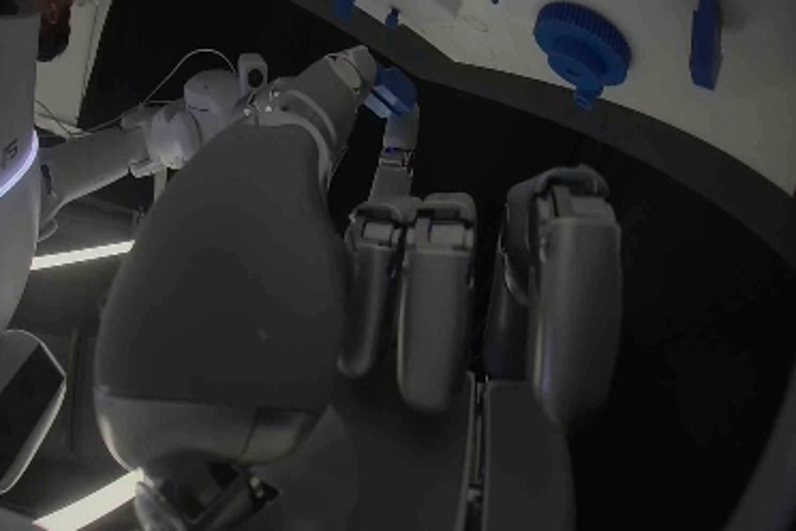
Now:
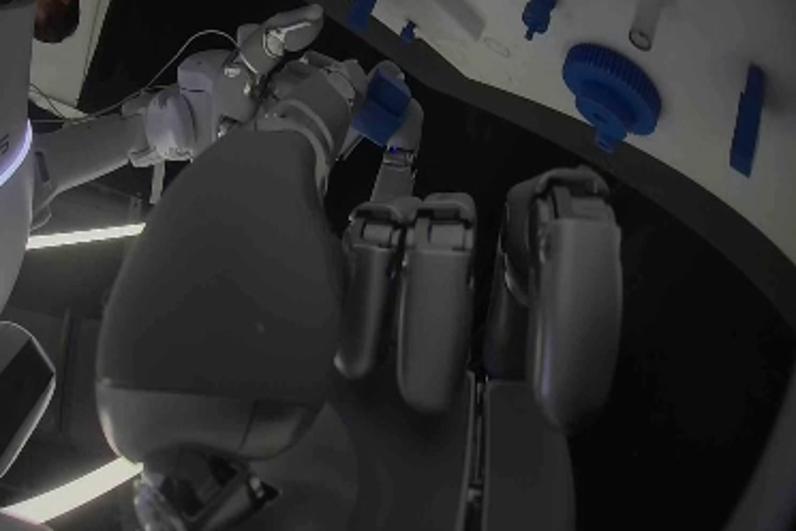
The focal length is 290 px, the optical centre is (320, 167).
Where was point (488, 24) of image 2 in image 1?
[464, 0]
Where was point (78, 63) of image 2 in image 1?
[76, 81]
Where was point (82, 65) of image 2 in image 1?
[80, 83]
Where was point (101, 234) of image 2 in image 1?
[104, 251]
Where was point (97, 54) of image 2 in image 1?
[94, 72]
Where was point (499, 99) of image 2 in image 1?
[486, 79]
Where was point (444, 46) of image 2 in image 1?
[428, 30]
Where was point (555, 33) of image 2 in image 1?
out of view
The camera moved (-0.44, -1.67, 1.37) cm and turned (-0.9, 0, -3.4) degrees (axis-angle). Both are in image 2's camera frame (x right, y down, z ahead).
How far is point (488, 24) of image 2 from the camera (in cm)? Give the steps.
Match in image 1: (464, 0)
Lens distortion: too large to triangulate
Estimated depth ≈ 18.2 cm
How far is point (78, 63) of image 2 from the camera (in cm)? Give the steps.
Match in image 1: (76, 81)
Lens distortion: too large to triangulate
Estimated depth ≈ 98.1 cm
